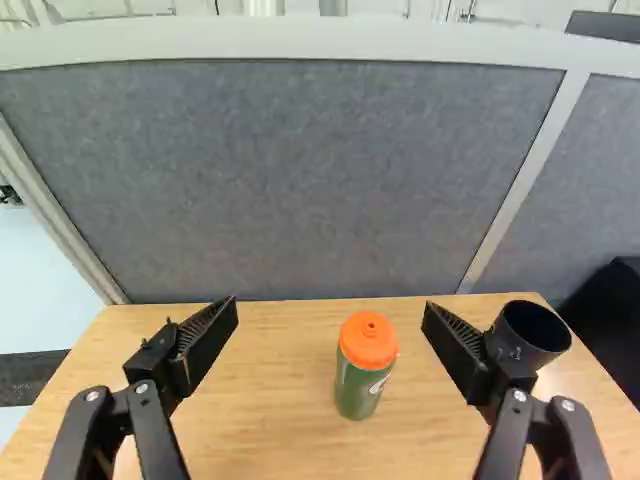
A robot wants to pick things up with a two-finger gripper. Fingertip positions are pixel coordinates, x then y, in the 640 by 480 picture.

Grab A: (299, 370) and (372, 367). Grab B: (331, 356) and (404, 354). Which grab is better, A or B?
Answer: B

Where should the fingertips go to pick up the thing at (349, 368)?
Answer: [[333, 333], [404, 356]]

